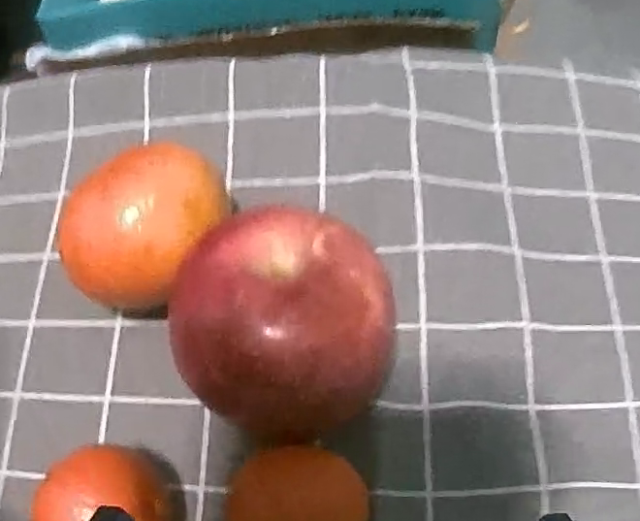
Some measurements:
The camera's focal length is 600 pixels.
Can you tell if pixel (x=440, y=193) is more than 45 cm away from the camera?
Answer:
no
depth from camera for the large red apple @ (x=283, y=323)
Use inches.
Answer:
6.2
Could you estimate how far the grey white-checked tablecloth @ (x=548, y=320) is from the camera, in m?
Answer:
0.222
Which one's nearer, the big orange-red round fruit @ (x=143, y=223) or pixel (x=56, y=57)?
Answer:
big orange-red round fruit @ (x=143, y=223)
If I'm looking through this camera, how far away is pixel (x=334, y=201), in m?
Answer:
0.252
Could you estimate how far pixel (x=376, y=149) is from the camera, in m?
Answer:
0.255
